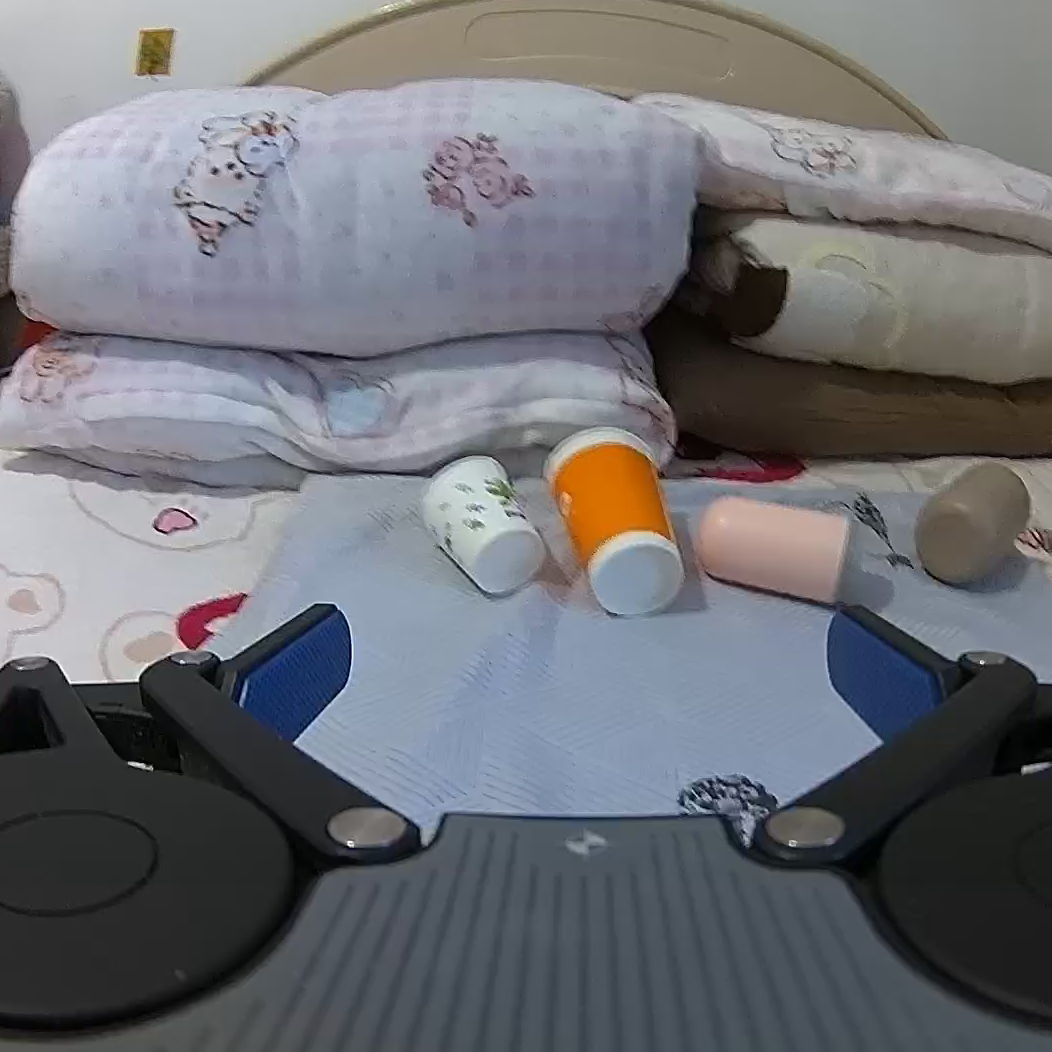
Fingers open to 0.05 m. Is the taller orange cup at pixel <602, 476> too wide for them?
yes
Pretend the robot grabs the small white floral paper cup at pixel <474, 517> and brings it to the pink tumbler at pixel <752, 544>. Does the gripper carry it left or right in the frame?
right
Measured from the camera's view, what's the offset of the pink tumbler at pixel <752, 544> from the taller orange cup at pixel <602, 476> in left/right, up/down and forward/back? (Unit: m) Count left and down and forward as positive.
[-0.103, 0.046, -0.027]
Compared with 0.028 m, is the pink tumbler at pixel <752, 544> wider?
yes
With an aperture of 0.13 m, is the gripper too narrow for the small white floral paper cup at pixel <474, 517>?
no
